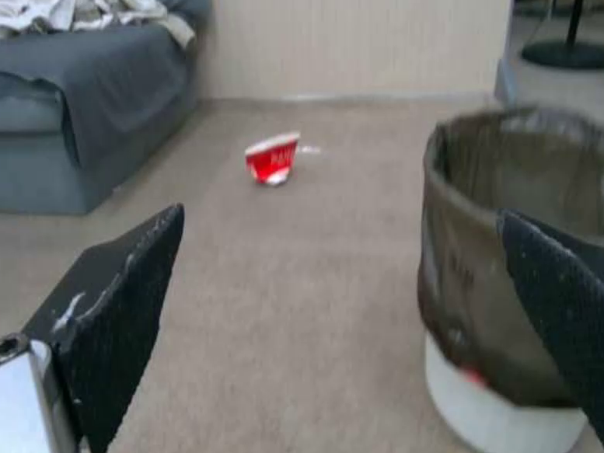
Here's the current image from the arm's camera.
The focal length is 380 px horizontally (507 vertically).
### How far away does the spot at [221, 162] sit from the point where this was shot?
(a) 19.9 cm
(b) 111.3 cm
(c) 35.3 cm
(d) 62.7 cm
(b)

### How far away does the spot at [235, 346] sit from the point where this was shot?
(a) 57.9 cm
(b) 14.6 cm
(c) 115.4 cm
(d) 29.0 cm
(a)

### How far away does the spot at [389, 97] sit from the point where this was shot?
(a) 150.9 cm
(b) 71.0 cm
(a)

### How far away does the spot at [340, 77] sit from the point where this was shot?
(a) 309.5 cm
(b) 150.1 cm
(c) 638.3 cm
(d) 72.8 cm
(b)

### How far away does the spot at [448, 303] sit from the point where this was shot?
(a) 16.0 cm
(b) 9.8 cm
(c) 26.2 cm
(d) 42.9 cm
(d)

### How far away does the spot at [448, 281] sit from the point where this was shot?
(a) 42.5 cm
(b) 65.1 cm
(a)

